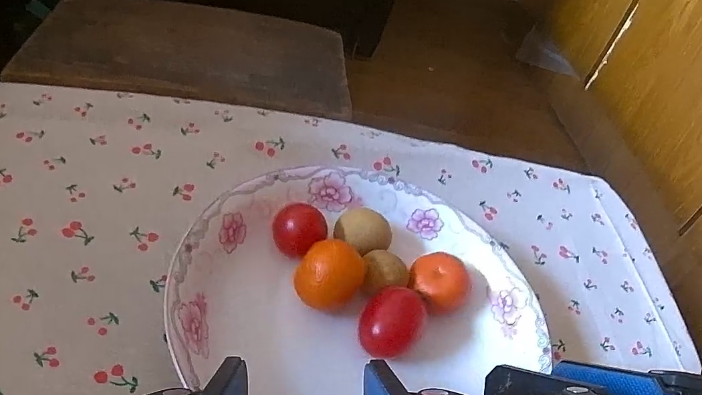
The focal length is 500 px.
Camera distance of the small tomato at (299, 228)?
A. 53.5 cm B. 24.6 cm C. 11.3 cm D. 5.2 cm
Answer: B
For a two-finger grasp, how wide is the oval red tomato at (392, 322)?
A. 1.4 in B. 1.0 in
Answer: A
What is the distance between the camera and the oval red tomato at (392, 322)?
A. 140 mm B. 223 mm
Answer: B
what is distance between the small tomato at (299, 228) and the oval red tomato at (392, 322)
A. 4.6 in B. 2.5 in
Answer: B
